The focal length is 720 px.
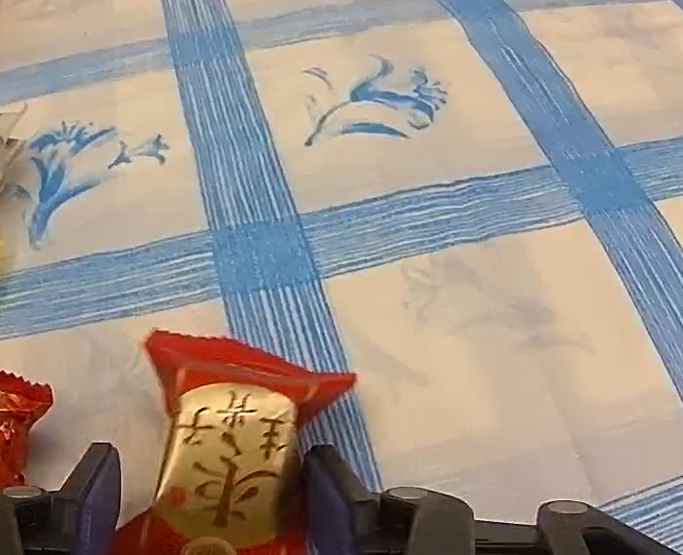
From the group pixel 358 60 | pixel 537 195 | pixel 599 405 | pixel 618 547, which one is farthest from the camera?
pixel 358 60

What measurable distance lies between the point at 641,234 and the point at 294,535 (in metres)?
0.151

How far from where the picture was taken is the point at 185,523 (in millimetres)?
128

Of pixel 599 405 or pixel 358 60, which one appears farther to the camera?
pixel 358 60

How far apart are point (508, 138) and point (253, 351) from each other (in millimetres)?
136

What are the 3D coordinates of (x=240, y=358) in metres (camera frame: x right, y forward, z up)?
(-0.021, 0.149, -0.017)

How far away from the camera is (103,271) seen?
0.210m

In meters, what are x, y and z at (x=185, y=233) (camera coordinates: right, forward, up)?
(-0.047, 0.219, 0.013)

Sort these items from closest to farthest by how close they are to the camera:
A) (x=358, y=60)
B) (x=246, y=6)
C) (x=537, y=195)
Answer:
(x=537, y=195)
(x=358, y=60)
(x=246, y=6)

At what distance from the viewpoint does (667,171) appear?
0.784 feet

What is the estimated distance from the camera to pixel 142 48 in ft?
0.919

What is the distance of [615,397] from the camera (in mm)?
187

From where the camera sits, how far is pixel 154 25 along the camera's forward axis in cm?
29.0

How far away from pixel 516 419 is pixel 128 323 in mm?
110

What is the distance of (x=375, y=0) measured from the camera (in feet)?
0.979

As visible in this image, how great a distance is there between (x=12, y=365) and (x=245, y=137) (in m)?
0.110

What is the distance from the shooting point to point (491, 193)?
0.231 m

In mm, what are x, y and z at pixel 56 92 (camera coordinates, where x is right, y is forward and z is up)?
(-109, 264, 74)

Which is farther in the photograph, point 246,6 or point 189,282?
point 246,6

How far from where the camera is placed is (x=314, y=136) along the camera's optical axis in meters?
0.246

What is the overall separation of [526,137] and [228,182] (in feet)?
0.342

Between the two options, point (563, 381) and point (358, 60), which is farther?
point (358, 60)

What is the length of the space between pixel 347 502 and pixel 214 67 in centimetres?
21.0
